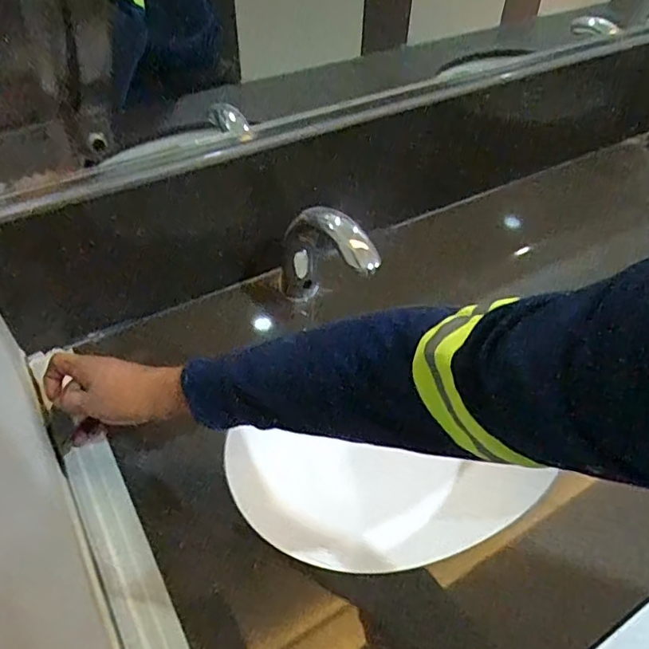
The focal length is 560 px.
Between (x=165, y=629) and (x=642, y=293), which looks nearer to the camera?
(x=642, y=293)

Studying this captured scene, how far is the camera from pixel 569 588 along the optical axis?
52.5 cm

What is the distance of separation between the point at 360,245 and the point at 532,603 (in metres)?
0.396

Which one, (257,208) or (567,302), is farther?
(257,208)

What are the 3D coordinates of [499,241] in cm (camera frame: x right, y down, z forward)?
(28.1, -13.4, 89.5)

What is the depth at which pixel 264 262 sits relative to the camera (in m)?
0.819

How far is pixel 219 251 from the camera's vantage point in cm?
78.7

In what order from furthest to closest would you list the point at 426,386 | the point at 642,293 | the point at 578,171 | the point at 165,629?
the point at 578,171
the point at 165,629
the point at 426,386
the point at 642,293

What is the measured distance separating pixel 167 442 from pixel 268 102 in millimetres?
848

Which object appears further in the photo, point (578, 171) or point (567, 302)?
point (578, 171)

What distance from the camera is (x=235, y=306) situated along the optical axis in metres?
0.825

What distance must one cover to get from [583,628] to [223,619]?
32.9 centimetres

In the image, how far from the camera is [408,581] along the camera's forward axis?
1.766 ft

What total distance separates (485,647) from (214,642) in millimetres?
246

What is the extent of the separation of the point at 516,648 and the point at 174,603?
31.6 cm

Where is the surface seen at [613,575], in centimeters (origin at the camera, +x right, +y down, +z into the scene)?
(27.2, 23.6, 52.4)

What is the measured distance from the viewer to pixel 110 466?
0.607 metres

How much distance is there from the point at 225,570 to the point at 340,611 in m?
0.116

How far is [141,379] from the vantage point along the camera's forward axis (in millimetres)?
527

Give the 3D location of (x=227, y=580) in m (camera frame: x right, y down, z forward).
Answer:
(-0.092, 0.244, 0.530)

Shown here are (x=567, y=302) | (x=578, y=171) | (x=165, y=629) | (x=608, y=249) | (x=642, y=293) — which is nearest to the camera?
(x=642, y=293)

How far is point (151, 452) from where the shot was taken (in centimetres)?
60.9

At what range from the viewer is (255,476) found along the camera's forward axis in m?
0.777
